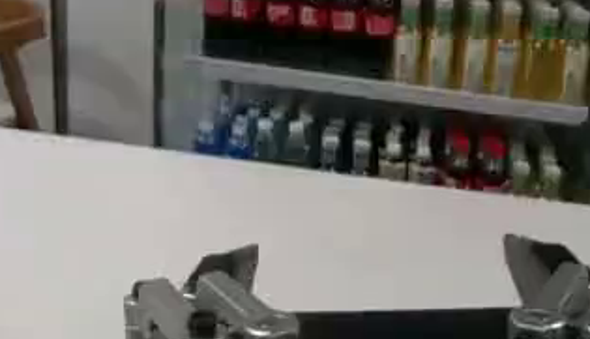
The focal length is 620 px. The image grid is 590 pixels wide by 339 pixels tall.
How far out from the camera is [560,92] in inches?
50.30

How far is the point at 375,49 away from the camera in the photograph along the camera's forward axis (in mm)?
1363

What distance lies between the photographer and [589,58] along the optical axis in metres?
1.257

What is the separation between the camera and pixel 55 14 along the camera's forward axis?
2.071 meters

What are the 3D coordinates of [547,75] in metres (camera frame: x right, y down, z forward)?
(0.548, -0.202, 1.279)

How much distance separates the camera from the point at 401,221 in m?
0.566

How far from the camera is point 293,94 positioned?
1.606 m

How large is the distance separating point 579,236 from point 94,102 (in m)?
1.879

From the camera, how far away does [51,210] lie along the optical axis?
0.547 m

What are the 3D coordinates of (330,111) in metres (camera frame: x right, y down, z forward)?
(0.095, -0.149, 1.584)

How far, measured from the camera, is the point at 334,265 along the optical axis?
0.490 m

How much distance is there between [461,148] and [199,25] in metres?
0.670

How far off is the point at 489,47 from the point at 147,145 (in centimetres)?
128.1

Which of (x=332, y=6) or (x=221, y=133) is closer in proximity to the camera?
(x=332, y=6)

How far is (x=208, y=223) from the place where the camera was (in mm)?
543

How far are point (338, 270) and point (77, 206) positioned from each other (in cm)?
23.4

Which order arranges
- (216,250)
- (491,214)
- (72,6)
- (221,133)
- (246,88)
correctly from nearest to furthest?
1. (216,250)
2. (491,214)
3. (221,133)
4. (246,88)
5. (72,6)

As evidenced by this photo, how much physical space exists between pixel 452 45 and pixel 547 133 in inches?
14.97

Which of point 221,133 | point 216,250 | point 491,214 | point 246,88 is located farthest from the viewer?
point 246,88

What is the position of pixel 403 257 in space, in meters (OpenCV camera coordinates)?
(0.089, 0.071, 0.504)

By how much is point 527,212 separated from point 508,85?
764 millimetres

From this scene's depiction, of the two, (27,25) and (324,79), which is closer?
(324,79)

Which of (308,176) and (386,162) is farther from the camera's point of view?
(386,162)
